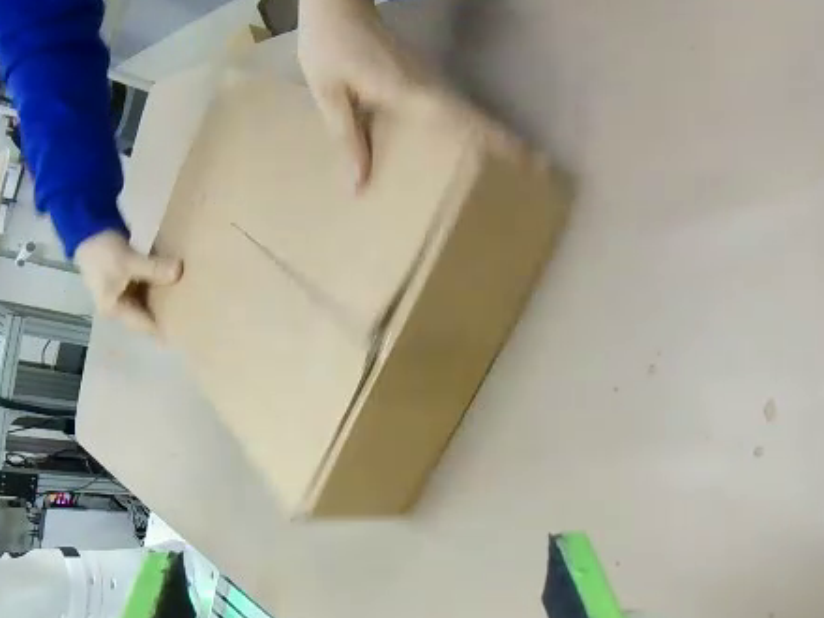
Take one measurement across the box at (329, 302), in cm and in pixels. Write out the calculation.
Actual size ≈ 25.2 cm
Edges: (263, 473), (401, 118)
Size in pixels = √((401 - 263)² + (473 - 118)²) = 381 px
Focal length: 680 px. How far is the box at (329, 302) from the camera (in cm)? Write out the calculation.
Distance from the camera = focal length × actual size / size in pixels = 680 × 25.2 / 381 = 45.0 cm
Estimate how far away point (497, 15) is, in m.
0.483
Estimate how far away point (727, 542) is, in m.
0.313
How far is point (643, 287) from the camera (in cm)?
37.3
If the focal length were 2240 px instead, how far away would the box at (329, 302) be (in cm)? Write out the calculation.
Distance from the camera = focal length × actual size / size in pixels = 2240 × 25.2 / 381 = 148.2 cm
